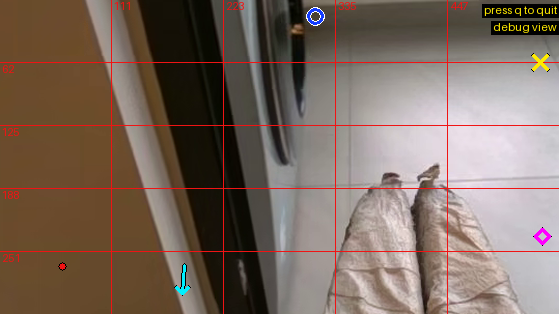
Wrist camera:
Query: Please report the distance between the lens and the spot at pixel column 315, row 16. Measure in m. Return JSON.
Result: {"answer_m": 2.27}
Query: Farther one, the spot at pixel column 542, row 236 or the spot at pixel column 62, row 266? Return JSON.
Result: {"answer": "spot at pixel column 542, row 236"}
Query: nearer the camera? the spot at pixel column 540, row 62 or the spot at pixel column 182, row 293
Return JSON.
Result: {"answer": "spot at pixel column 182, row 293"}
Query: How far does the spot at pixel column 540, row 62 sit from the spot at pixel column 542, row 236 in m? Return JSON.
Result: {"answer_m": 0.73}
